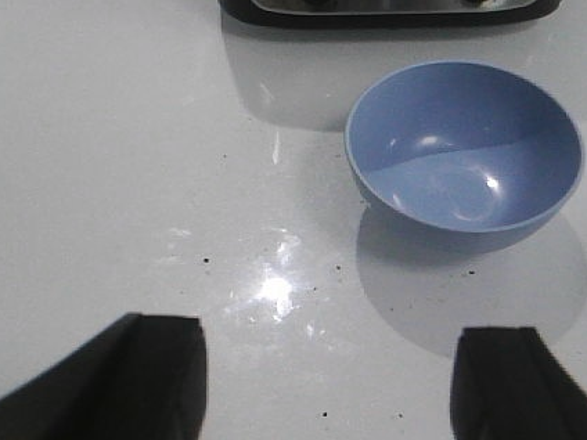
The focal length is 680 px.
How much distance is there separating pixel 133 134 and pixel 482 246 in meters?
0.251

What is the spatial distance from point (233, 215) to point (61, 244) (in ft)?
0.338

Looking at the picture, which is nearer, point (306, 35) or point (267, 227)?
point (267, 227)

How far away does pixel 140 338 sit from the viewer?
108 millimetres

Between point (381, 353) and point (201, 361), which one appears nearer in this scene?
point (201, 361)

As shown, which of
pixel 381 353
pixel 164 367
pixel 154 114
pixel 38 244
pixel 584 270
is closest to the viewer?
pixel 164 367

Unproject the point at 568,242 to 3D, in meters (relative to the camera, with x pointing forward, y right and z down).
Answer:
(0.402, 0.166, 0.014)

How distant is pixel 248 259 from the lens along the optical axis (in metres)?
0.406

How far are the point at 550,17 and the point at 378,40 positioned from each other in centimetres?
14.1

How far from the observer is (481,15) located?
49.9 cm

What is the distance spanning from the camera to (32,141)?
0.474 meters

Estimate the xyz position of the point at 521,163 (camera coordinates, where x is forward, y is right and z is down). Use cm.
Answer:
(41.9, 14.3, -3.5)

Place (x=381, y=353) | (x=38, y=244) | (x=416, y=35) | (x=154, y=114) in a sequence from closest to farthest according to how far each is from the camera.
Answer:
(x=381, y=353) → (x=38, y=244) → (x=154, y=114) → (x=416, y=35)

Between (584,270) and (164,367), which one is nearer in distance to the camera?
(164,367)

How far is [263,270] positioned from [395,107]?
0.133 metres

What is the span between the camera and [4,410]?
0.085m

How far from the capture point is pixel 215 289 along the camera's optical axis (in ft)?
1.292

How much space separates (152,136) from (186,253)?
0.342ft

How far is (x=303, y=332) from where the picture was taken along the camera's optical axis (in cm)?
37.4

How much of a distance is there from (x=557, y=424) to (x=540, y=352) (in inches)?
0.67

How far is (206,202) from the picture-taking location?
1.424 feet

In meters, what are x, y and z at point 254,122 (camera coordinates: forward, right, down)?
(0.476, -0.027, -0.068)

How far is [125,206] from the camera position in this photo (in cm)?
43.5
